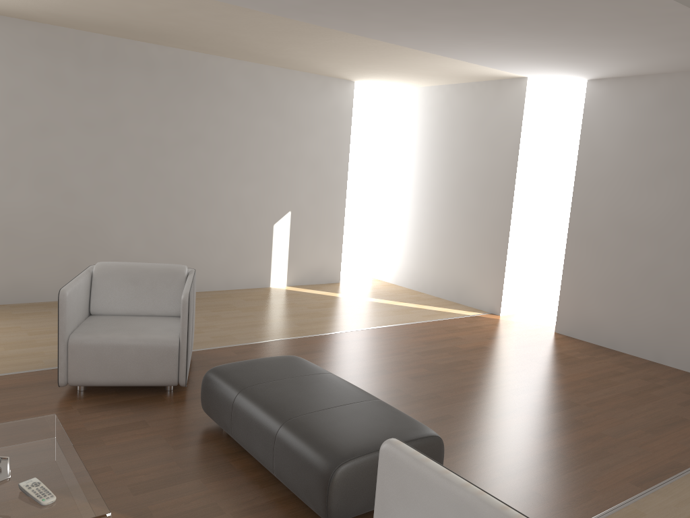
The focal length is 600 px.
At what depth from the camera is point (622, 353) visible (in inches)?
217

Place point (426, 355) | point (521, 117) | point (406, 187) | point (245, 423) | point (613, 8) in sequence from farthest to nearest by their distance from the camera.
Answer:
point (406, 187) > point (521, 117) > point (426, 355) > point (613, 8) > point (245, 423)

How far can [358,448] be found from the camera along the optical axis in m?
2.50

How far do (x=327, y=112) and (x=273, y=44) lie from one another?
186 cm

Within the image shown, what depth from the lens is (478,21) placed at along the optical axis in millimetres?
3943

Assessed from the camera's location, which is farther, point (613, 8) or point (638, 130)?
point (638, 130)

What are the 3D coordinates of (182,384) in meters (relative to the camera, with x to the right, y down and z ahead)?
(-1.02, 0.79, 3.76)

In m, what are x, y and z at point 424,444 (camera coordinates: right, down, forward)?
(0.36, 0.83, 2.68)

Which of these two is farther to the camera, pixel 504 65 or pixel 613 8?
pixel 504 65

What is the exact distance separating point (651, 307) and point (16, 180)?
5.88m

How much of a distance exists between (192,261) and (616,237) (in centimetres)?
437

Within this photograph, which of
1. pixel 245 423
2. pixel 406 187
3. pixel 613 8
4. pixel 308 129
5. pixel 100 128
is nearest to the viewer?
pixel 245 423

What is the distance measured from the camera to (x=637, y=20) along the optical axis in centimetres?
364

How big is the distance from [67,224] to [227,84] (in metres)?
2.24

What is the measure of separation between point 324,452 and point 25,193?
176 inches

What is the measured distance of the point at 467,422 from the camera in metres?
3.69

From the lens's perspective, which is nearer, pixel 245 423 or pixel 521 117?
pixel 245 423

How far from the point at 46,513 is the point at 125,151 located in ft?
15.3

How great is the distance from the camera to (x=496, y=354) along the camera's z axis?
5.19 meters

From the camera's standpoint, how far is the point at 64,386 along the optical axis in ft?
12.4

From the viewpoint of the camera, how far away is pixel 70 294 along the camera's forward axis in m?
3.60

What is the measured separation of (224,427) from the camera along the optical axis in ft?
10.3

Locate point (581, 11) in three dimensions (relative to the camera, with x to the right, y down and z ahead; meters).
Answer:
(1.40, -1.46, 3.54)
